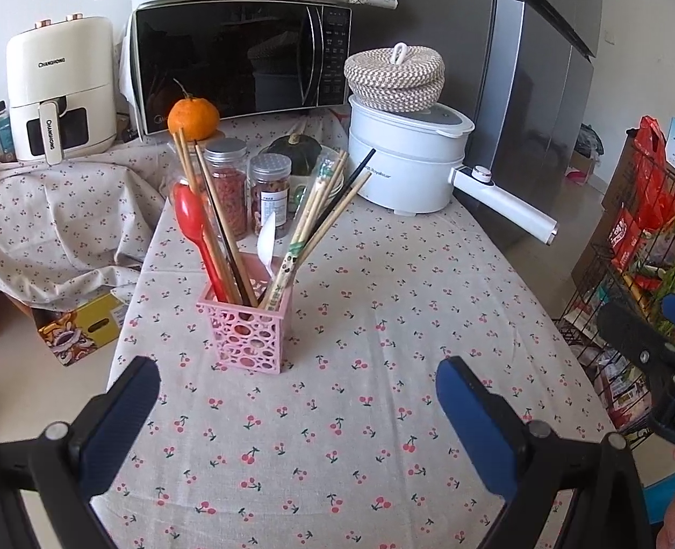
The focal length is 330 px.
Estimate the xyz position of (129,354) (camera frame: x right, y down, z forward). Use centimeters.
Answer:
(-23.0, 9.2, 31.0)

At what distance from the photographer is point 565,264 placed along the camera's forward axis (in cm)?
112.5

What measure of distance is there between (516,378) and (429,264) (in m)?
0.22

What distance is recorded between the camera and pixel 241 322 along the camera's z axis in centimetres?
27.8

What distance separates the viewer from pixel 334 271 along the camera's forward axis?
1.509ft

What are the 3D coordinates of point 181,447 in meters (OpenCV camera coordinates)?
(-0.139, 0.162, 0.250)

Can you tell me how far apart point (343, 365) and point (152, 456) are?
0.716 feet

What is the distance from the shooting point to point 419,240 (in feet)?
1.78

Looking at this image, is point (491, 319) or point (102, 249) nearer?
point (491, 319)

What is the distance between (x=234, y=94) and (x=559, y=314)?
1114 millimetres

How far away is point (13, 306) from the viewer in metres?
0.62

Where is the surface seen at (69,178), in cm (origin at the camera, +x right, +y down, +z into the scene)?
(-48.6, -17.7, 44.1)

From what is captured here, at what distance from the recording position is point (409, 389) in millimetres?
334

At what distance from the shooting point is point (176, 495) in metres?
0.21

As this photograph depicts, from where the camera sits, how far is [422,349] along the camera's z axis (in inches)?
14.83

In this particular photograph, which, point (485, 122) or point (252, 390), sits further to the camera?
point (485, 122)

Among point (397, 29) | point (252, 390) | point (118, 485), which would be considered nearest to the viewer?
point (118, 485)

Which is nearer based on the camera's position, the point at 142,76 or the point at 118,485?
the point at 118,485

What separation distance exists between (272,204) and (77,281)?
1.499ft

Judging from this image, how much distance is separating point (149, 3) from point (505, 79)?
67.4 centimetres

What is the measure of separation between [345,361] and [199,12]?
58.9 cm

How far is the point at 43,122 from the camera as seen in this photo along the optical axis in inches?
13.21

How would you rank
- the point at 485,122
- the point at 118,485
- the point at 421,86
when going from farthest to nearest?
1. the point at 485,122
2. the point at 421,86
3. the point at 118,485
